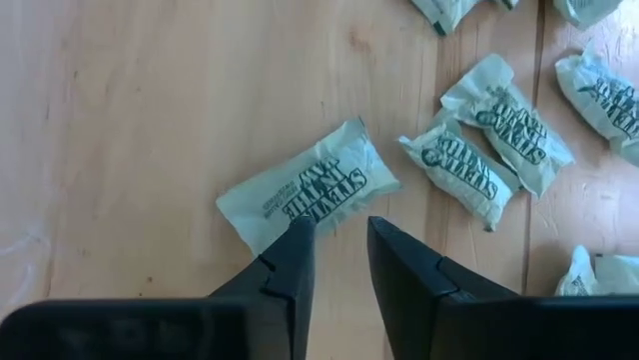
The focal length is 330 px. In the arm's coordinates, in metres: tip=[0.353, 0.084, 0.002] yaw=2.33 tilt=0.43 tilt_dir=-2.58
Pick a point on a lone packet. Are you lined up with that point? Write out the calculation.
Lone packet: at (280, 216)
Where the gripper would land: (341, 230)
Offset right in the picture: about -0.022 m
Offset up in the picture: about 0.006 m
Picture right, in the arm's axes = (cos(yaw), sin(yaw)) = (cos(2.33), sin(2.33)) = (-0.688, 0.725)
Picture up, in the arm's axes = (-sin(yaw), cos(yaw)) = (-0.725, -0.688)
Move = offset right * picture right + offset up * picture up = -0.022 * (-0.688, 0.725) + 0.006 * (-0.725, -0.688) = (0.011, -0.020) m
Target = tip + move = (0.353, 0.084) + (0.011, -0.020) = (0.364, 0.064) m
Length of the move = sqrt(0.011^2 + (-0.020)^2) = 0.023 m
Lined up (within 0.02 m)? 0.023 >= 0.02, so no
